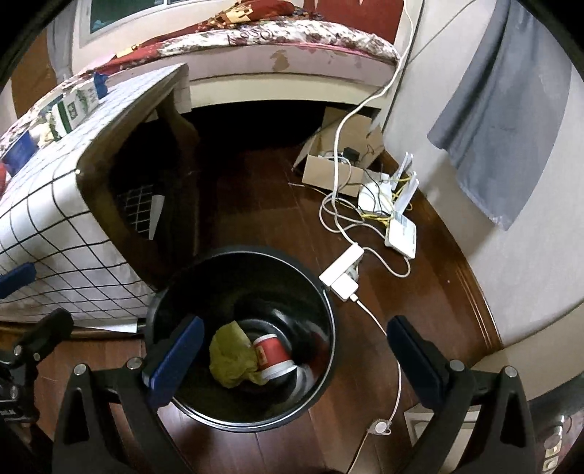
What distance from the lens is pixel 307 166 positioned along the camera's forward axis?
0.703 metres

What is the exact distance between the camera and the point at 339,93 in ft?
2.110

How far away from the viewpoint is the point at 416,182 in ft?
1.915

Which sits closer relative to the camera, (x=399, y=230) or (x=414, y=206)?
(x=399, y=230)

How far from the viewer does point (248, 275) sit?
351 mm

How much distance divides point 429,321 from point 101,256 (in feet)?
2.289

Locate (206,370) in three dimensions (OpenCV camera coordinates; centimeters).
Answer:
(-16.5, 22.5, 35.9)

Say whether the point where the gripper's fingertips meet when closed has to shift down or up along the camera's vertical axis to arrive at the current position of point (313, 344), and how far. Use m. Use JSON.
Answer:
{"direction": "down", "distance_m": 0.115}

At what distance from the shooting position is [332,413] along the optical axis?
0.389 meters

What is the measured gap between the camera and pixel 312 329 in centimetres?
35.1

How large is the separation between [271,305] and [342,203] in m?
0.458

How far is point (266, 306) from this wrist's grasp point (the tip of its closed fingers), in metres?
0.305

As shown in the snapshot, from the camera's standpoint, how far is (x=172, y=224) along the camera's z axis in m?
0.516

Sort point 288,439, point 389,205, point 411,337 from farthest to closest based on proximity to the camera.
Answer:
point 389,205 → point 288,439 → point 411,337

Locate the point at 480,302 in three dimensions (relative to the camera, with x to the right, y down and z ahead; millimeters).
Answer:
(579, 157, 504)

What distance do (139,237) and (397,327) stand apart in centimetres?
26.7

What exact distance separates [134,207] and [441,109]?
1017mm

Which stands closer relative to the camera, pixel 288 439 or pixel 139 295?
pixel 139 295

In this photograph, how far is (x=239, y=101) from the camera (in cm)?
59.0

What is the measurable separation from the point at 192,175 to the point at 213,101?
0.253 metres

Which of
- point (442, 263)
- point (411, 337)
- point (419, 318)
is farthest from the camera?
point (442, 263)

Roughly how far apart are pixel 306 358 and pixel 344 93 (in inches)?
32.31

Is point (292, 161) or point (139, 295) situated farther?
point (292, 161)

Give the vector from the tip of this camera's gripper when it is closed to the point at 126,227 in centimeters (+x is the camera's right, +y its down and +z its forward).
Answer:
(-17.1, -6.1, 5.0)

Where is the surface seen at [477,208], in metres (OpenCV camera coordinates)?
(0.542, -0.128, 0.492)

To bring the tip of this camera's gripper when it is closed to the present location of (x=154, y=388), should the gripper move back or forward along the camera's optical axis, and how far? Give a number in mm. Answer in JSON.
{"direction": "back", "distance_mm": 73}

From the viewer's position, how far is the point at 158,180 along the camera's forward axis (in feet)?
1.965
